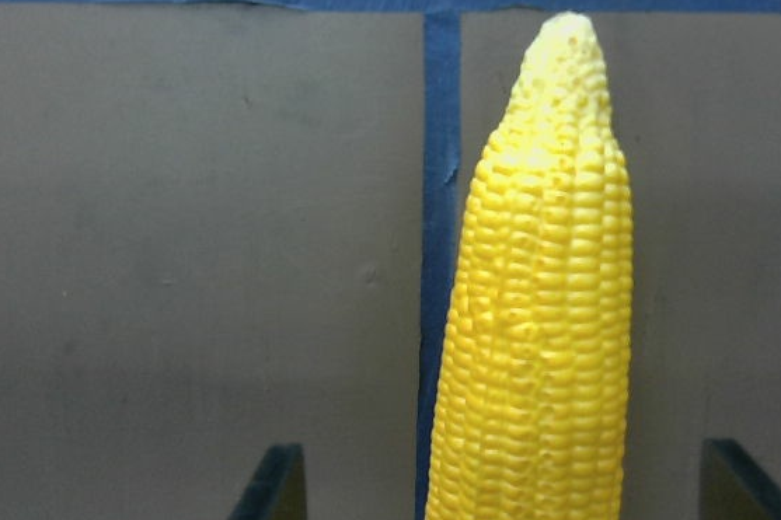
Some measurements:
Tell me how to nudge the arm so it's aiming right at the corn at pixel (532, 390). [meters] Answer in a sentence. For a straight-on approach to the corn, shift the end effector 0.007 m to the right and 0.020 m up.
Range to the corn in meters? Answer in a sentence. From where the picture was taken, the corn is about 0.151 m away.
